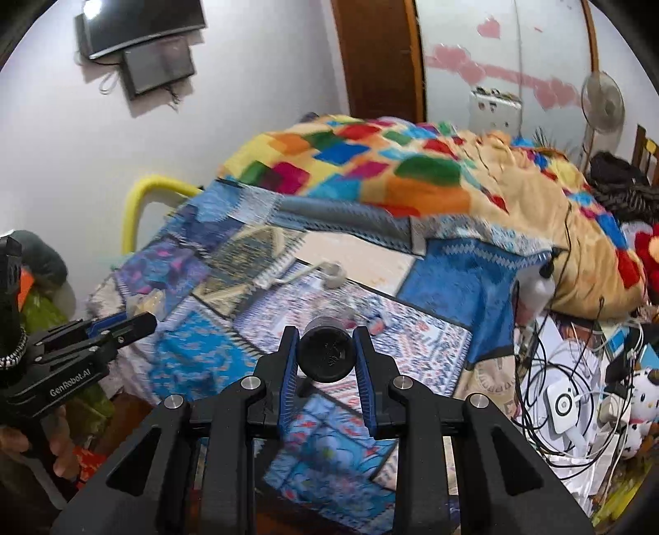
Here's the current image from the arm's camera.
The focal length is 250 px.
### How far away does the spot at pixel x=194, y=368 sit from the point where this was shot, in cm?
around 33.9 centimeters

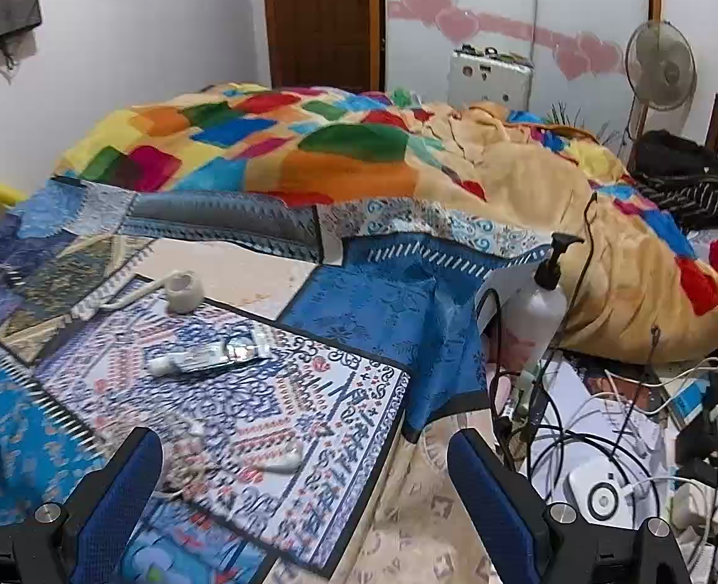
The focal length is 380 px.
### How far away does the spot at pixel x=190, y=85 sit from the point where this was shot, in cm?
around 183.4 centimeters

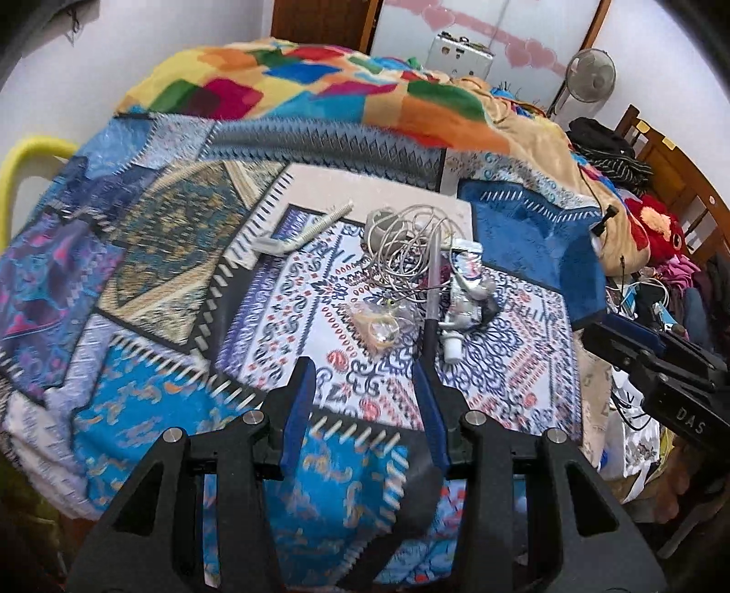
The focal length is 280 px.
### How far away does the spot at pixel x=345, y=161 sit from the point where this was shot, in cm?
around 38.1 centimeters

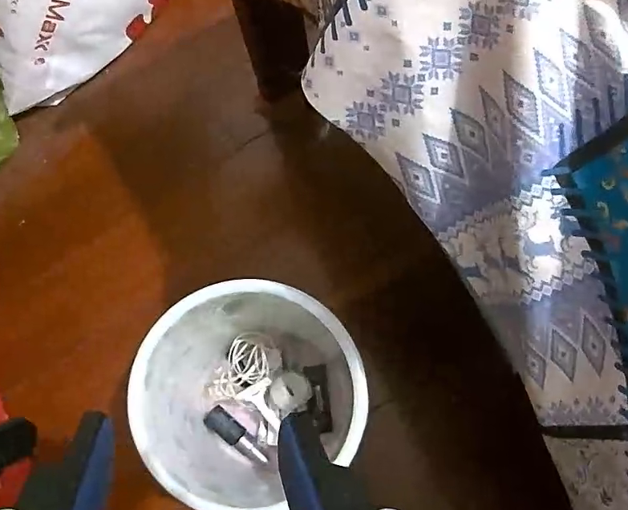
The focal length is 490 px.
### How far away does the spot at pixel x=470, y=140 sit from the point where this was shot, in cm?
around 20.4 centimeters

